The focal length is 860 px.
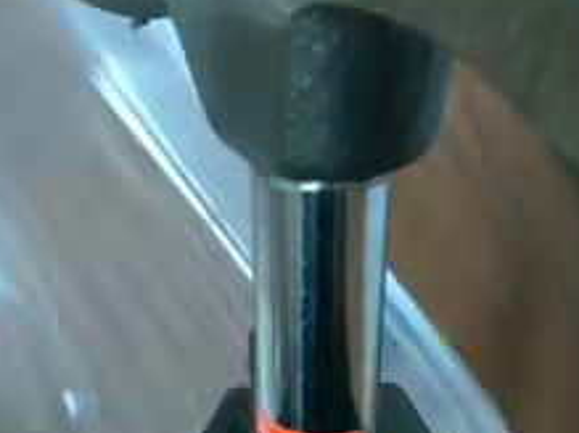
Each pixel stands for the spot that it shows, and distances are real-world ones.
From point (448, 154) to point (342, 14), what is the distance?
327mm

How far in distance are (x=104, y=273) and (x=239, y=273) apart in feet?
0.17

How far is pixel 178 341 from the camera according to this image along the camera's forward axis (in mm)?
340

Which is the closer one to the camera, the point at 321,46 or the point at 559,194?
the point at 321,46

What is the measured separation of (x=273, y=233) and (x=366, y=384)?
0.053ft

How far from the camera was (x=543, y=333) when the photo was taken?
37.8cm

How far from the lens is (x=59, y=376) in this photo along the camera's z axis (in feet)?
1.08

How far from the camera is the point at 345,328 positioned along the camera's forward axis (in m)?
0.07

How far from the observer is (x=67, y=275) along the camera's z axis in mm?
334

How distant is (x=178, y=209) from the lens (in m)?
0.35

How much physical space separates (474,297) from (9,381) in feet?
0.63

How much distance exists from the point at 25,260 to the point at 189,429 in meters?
0.09

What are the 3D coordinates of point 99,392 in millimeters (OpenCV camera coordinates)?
(-71, 65, 331)

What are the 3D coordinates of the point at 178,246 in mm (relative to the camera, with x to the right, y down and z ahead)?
(-44, 12, 346)

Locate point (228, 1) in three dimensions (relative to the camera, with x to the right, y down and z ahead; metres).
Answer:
(-0.005, -0.017, 0.065)

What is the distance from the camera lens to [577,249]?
389 mm

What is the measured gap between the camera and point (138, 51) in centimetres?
35.5

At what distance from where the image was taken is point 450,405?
0.882ft

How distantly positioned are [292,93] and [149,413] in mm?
285
